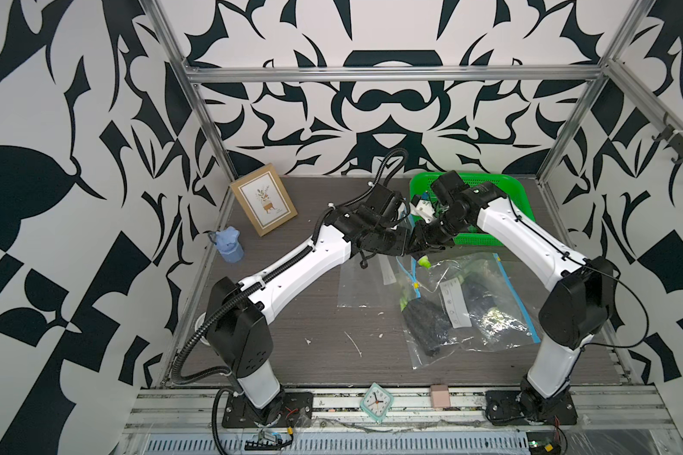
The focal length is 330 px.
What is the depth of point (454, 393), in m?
0.789
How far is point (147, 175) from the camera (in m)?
0.822
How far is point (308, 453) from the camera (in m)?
0.704
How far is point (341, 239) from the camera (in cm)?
54.1
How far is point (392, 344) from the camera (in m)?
0.853
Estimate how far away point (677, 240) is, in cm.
72.7
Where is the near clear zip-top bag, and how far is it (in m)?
(465, 302), 0.846 m
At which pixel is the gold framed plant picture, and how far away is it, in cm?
(262, 194), 103.5 cm
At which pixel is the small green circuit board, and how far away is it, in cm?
(275, 437), 71.9 cm
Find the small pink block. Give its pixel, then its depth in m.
(440, 395), 0.762 m
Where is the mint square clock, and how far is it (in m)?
(376, 402), 0.745 m
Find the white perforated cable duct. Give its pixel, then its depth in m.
(214, 445), 0.701 m
